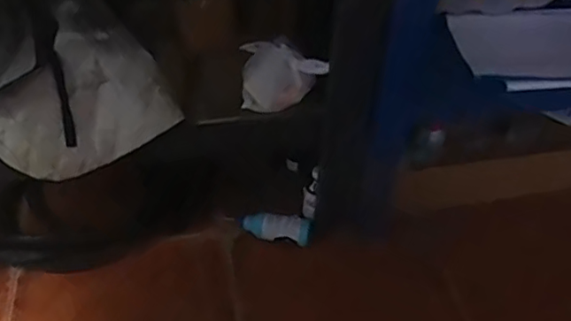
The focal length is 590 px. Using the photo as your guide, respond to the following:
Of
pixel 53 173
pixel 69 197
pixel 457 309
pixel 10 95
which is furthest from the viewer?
pixel 69 197

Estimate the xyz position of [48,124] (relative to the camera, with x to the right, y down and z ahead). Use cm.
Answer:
(-43.0, -6.6, 106.1)

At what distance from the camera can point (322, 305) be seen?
1318 millimetres

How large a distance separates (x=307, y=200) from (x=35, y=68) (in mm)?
677

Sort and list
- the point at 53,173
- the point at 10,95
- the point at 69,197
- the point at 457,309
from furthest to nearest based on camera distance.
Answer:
the point at 69,197 → the point at 457,309 → the point at 53,173 → the point at 10,95

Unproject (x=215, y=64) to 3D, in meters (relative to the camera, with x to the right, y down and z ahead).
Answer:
(-0.149, -0.203, 1.251)

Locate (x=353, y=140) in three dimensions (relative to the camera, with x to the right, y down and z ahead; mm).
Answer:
(156, -47, 1362)

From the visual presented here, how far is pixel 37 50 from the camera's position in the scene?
1.027 meters

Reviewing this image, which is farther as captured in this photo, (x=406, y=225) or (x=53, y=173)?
(x=406, y=225)

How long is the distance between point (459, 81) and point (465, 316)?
0.516 metres

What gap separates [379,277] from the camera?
133.5 cm

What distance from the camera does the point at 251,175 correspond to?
1.492 m

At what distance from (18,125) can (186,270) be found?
473mm

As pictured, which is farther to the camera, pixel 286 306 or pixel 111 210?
pixel 111 210

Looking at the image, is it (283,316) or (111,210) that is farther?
(111,210)

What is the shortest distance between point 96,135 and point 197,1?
33.2 centimetres

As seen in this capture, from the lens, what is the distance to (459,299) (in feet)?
4.334

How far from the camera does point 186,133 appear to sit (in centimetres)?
140.1

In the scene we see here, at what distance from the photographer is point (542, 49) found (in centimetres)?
122.0

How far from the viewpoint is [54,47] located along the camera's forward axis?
105.4 cm

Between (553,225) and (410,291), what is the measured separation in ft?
1.574

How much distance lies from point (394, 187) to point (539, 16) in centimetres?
48.6

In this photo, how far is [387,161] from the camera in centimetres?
139.1
